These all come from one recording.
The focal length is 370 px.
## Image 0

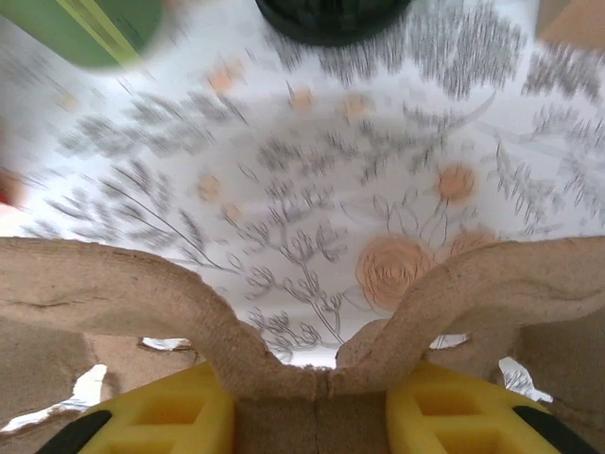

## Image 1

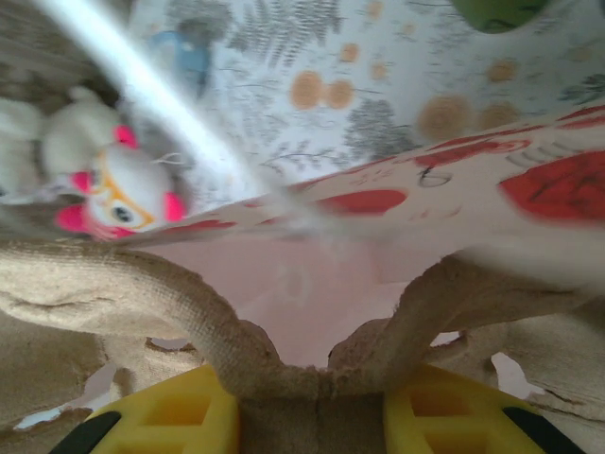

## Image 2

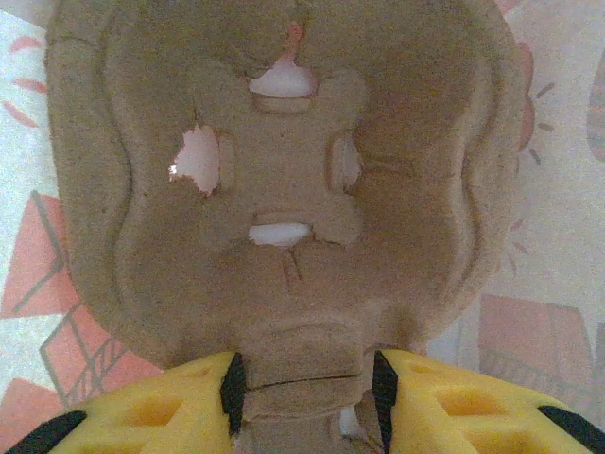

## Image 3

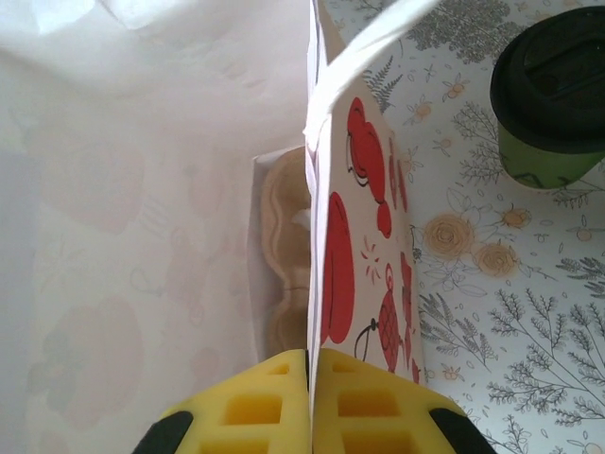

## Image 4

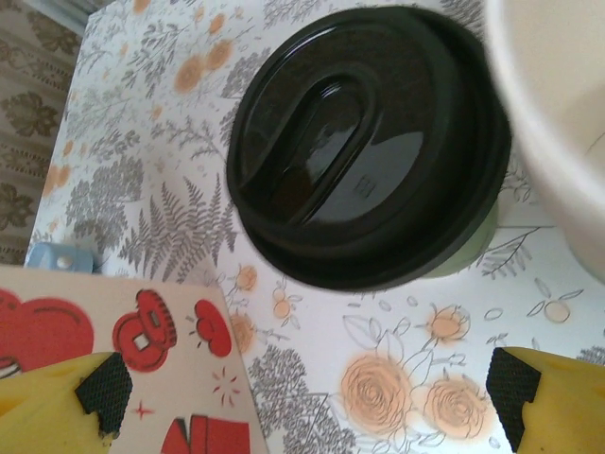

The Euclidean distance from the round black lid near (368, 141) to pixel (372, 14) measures 1.5 inches.
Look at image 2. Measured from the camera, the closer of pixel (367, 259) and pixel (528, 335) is pixel (367, 259).
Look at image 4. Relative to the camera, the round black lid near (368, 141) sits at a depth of 3.7 inches.
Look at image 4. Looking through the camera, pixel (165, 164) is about 13.8 inches away.
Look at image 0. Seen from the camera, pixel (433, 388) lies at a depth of 2.8 inches.
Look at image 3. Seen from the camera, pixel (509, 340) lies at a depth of 11.0 inches.
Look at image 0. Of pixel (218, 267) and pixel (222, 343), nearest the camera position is pixel (222, 343).
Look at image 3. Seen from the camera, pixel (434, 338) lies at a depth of 11.8 inches.
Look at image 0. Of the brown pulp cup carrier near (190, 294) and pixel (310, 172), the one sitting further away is pixel (310, 172).
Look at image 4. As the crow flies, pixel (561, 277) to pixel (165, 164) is 12.7 inches.
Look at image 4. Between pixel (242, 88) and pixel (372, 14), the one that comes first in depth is pixel (372, 14).
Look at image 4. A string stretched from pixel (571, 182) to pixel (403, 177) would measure 1.8 inches.
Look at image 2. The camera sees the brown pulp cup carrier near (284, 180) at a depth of 4.5 inches.
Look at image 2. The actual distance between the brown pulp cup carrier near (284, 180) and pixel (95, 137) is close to 2.1 inches.
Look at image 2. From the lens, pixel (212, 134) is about 4.2 inches away.
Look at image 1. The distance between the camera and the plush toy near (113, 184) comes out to 17.5 inches.
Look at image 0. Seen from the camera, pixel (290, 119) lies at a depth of 7.9 inches.
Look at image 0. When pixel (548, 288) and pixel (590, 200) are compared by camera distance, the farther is pixel (590, 200).
